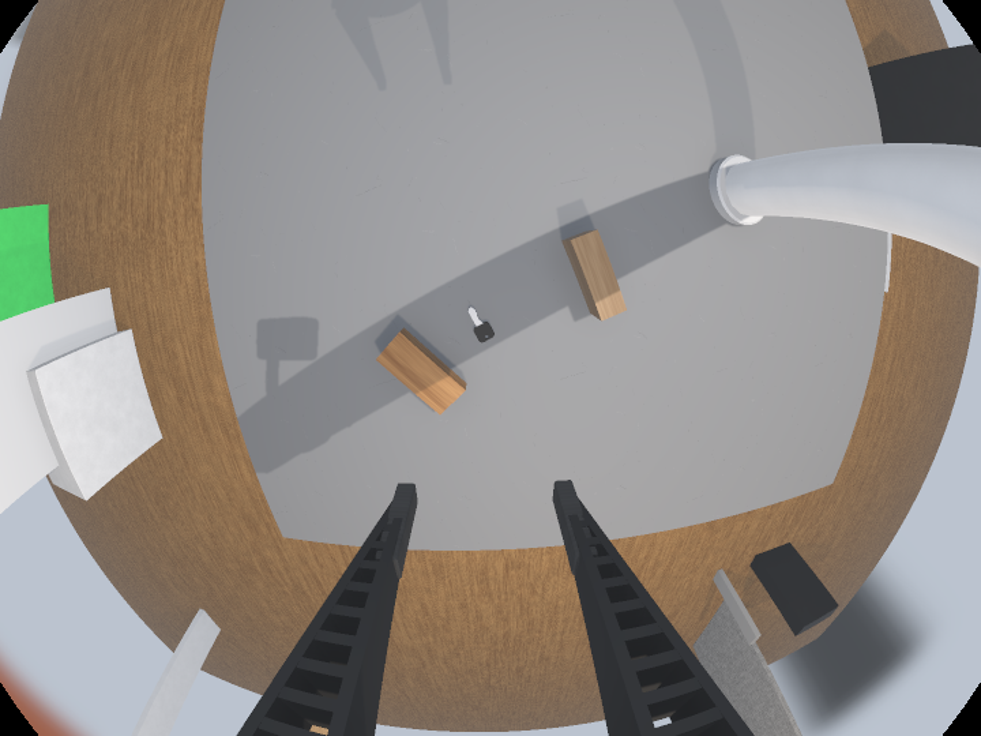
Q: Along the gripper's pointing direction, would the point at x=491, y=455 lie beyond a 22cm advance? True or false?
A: True.
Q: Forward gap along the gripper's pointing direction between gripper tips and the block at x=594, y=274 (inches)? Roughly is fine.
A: Around 10in.
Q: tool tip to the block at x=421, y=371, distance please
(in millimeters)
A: Around 286mm.
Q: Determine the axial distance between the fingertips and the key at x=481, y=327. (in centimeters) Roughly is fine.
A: Around 29cm.
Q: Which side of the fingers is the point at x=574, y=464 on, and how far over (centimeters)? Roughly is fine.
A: Right by 12cm.
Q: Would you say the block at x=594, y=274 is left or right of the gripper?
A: Right.
